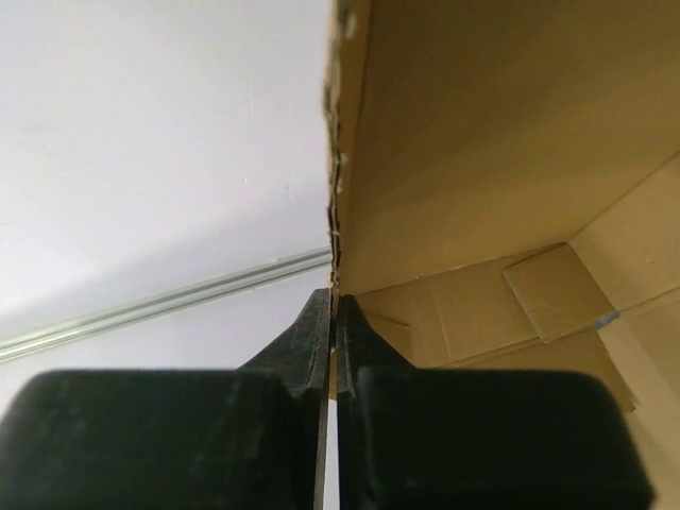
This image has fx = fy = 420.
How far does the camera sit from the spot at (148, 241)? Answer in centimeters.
61.6 cm.
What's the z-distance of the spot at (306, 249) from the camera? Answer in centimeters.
Depth: 79.7 cm.
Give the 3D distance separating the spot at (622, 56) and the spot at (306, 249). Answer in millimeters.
I'd say 680 mm.
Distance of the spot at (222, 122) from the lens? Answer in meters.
I'd say 0.497 m.
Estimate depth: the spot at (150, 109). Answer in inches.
Around 17.7 in.
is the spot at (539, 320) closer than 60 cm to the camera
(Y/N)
Y
